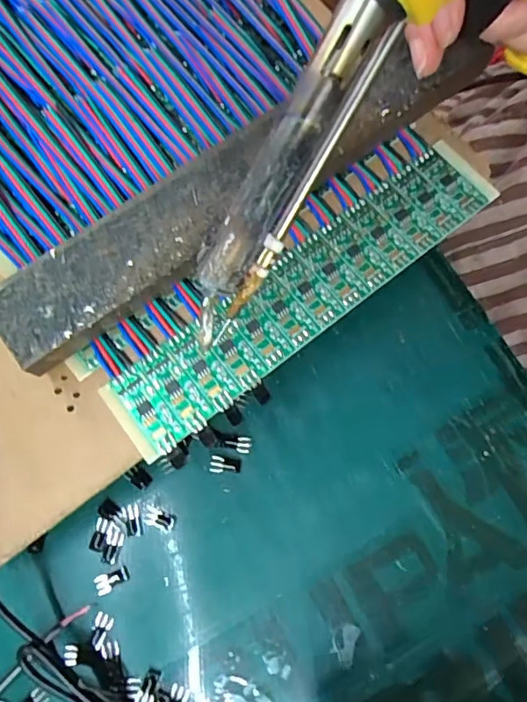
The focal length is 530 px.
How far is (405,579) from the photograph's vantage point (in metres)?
0.20

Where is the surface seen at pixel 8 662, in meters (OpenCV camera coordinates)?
(-0.095, 0.116, 0.196)

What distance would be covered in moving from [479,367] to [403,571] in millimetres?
89

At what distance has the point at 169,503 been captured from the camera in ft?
0.68

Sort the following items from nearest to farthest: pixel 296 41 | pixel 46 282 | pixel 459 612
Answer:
1. pixel 46 282
2. pixel 459 612
3. pixel 296 41

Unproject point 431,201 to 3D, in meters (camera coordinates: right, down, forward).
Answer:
(0.066, -0.059, 0.207)

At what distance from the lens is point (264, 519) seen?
20.9 cm

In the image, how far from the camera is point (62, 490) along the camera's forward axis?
180 mm

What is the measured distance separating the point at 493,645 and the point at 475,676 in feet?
0.04

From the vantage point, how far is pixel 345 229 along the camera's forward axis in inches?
8.08

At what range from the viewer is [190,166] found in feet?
0.62

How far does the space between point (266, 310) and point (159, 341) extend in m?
0.04

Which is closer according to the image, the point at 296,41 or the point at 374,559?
the point at 374,559

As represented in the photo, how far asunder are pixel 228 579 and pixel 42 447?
0.09m

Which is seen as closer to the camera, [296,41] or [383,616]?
[383,616]

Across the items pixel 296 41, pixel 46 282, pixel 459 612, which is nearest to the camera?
pixel 46 282

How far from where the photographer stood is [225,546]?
0.674ft

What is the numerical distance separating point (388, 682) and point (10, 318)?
185 mm

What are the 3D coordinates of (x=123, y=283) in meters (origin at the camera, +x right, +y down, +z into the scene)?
(-0.048, -0.023, 0.179)

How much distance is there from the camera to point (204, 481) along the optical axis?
0.694 feet

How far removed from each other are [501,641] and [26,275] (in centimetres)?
21.4

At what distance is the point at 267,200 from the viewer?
150 mm

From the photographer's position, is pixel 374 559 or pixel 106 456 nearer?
pixel 106 456
